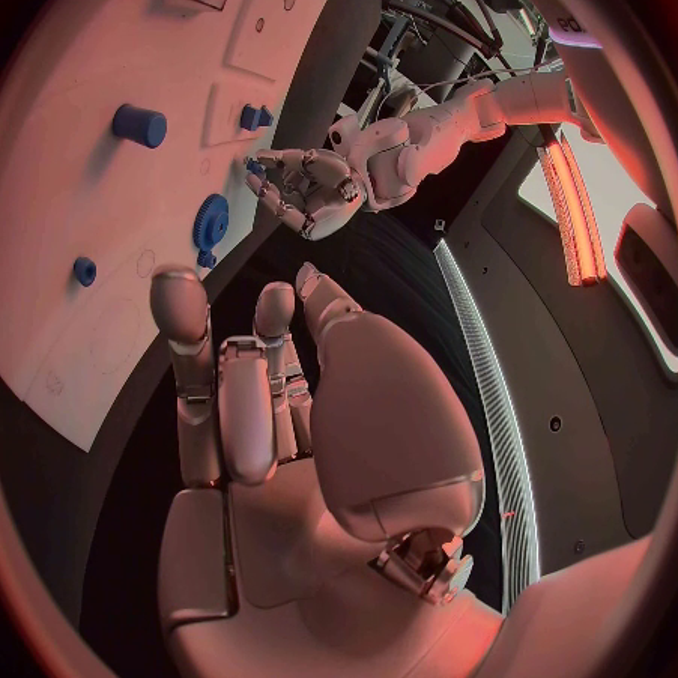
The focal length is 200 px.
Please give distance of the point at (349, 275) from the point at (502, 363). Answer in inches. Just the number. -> 61.2
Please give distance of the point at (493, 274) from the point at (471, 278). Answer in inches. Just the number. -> 13.3
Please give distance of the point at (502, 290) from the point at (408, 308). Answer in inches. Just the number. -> 49.4
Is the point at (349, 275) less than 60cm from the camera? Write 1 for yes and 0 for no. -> 0
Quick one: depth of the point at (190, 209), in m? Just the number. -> 0.166
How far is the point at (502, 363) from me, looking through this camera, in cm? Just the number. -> 151.5
